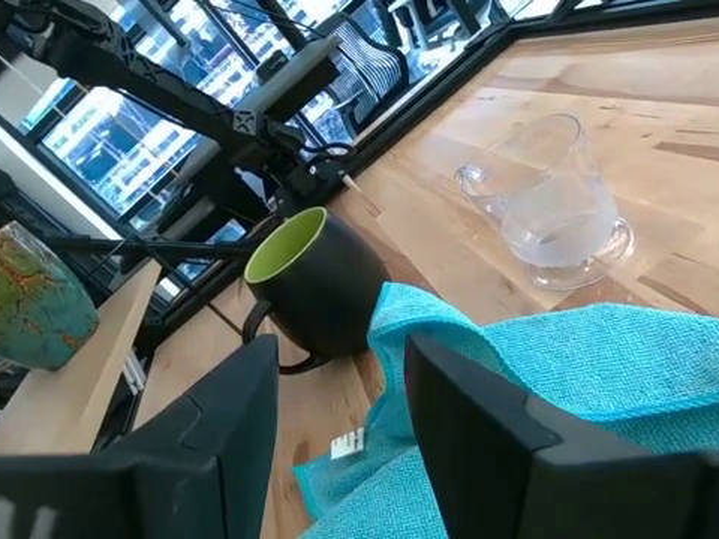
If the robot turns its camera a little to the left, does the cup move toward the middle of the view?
yes
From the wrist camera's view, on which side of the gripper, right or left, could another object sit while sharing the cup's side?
left
